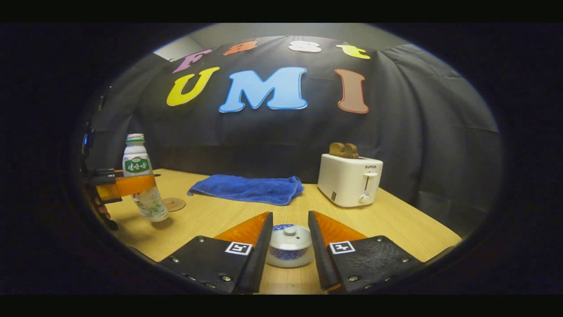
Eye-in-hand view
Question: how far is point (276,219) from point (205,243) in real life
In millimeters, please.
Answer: 248

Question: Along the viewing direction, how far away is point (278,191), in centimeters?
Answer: 42.1

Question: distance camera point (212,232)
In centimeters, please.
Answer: 19.7

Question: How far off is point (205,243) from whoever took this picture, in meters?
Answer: 0.060

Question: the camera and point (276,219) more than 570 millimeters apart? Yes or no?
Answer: No

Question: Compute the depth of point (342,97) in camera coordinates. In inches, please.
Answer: 19.7

